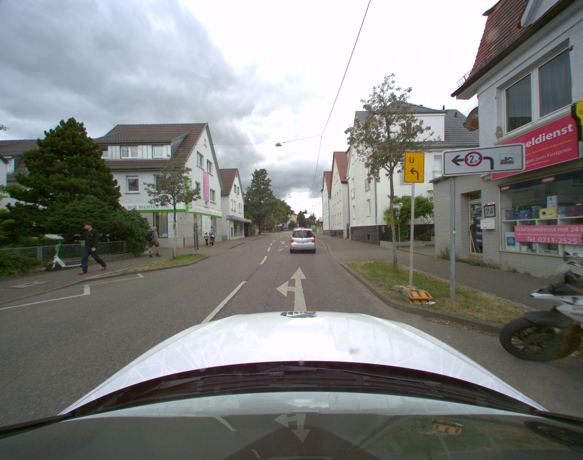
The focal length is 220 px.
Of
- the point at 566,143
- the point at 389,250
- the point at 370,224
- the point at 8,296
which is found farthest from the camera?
the point at 370,224

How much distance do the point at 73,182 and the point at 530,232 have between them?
19.0 m

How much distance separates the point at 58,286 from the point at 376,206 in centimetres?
1701

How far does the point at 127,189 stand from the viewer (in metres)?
18.6

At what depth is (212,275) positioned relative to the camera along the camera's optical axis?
7493mm

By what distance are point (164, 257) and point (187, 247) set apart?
6223 millimetres

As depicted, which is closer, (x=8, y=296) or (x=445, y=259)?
(x=8, y=296)

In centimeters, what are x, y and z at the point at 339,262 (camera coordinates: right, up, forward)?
(199, -150, 990)

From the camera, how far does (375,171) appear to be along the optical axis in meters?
7.63

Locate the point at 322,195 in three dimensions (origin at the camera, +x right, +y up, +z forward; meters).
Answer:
(6.11, 7.54, 49.34)

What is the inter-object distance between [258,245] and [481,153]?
19.7 metres

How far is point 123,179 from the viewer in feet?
60.3

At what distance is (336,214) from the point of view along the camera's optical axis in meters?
32.9

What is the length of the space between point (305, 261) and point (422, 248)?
8.00 metres

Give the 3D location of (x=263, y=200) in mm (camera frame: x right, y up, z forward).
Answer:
(-8772, 7744, 59642)

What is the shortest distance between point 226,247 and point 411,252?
49.0 ft

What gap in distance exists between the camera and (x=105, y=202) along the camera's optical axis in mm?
13074

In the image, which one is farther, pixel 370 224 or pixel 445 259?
pixel 370 224

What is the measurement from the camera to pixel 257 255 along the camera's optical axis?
1325 centimetres

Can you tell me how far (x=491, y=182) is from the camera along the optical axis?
23.3 feet

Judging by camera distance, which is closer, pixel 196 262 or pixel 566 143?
pixel 566 143

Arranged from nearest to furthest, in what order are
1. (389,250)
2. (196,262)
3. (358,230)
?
(196,262) → (389,250) → (358,230)

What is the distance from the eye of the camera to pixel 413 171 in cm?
455
